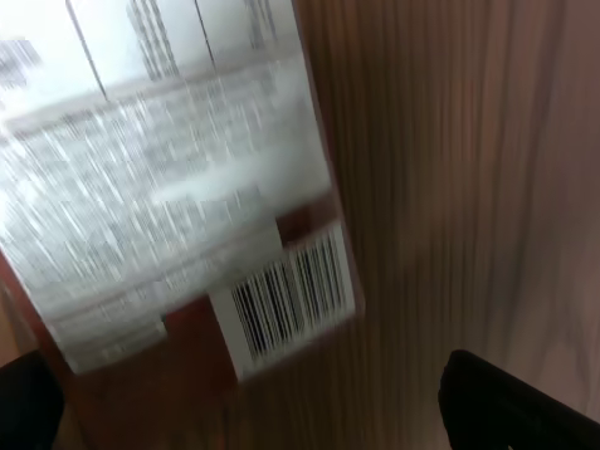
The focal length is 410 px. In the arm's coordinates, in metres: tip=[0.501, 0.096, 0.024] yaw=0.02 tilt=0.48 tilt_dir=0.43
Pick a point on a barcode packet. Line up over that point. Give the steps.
Barcode packet: at (160, 214)
Spot straight below the gripper: (238, 361)
Error right in the picture ≈ -0.017 m
Error up in the picture ≈ 0.039 m
Picture right, in the arm's axes = (cos(yaw), sin(yaw)) = (cos(0.02), sin(0.02)) = (1.000, 0.020)
Picture up, in the arm's axes = (-sin(yaw), cos(yaw)) = (-0.020, 1.000)
Move = error right * picture right + error up * picture up = -0.017 * (1.000, 0.020) + 0.039 * (-0.020, 1.000) = (-0.018, 0.039) m
New position = tip + move = (0.501, 0.096) + (-0.018, 0.039) = (0.483, 0.135) m
Distance to move = sqrt((-0.018)^2 + 0.039^2) = 0.043 m
Lined up before the move (within 0.02 m)? 0.043 >= 0.02, so no
